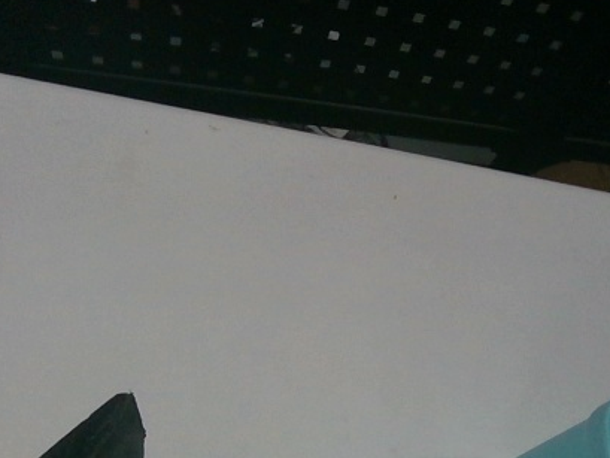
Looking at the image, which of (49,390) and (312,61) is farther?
(312,61)

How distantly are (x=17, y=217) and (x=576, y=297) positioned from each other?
0.310 metres

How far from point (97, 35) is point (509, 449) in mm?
516

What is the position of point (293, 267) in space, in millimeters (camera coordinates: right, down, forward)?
(-6, 21, 321)

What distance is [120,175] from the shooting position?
0.332 meters

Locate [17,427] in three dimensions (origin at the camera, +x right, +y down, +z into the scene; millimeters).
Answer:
(-122, 85, 257)

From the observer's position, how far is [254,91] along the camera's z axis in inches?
25.31

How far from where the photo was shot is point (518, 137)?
2.323 ft

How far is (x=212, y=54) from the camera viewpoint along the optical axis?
61.5 centimetres

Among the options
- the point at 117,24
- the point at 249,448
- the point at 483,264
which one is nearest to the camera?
the point at 249,448

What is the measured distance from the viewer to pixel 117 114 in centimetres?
35.5

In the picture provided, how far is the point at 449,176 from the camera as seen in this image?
37.7 cm

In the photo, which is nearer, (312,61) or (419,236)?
(419,236)

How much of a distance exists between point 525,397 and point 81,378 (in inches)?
8.67

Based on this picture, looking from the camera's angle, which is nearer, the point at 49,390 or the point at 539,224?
the point at 49,390

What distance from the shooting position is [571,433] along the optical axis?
215mm

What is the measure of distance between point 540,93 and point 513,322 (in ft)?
1.376

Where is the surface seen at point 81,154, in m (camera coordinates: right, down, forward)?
(-0.119, -0.039, 0.335)

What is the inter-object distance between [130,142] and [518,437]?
26.1cm

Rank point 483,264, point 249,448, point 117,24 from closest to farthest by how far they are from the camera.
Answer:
point 249,448 → point 483,264 → point 117,24

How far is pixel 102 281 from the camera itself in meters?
0.299

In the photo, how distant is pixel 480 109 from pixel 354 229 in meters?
0.408

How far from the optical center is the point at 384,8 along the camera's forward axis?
574 millimetres
